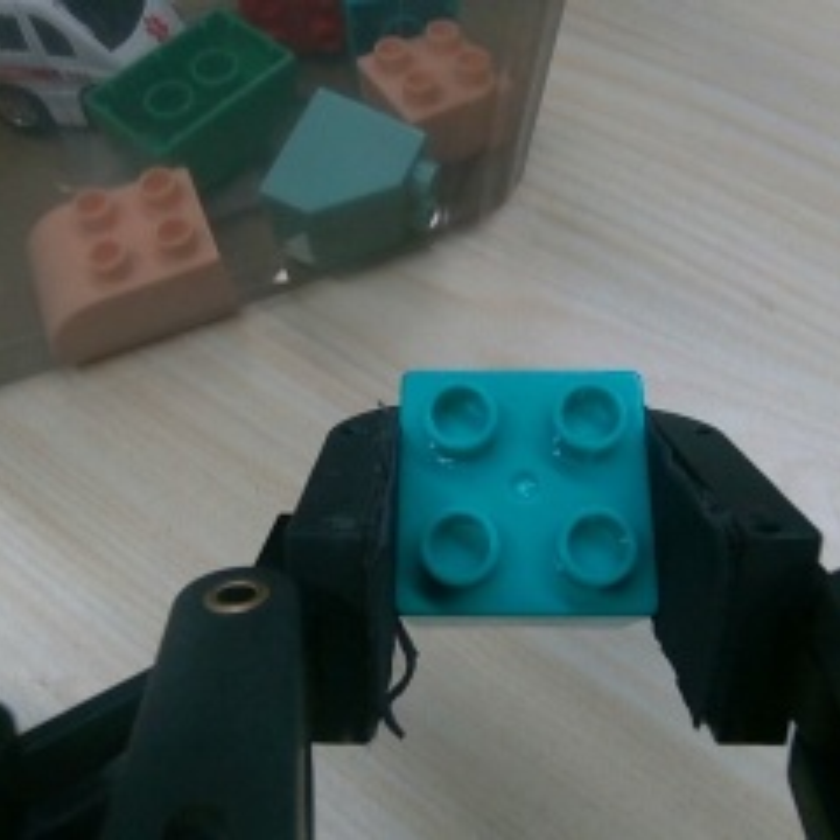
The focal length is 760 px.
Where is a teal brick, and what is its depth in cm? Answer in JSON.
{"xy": [523, 491], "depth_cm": 9.5}
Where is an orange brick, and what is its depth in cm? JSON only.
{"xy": [131, 285], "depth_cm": 17.8}
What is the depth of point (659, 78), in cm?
24.1
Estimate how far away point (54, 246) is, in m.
0.185
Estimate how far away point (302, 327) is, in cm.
20.1
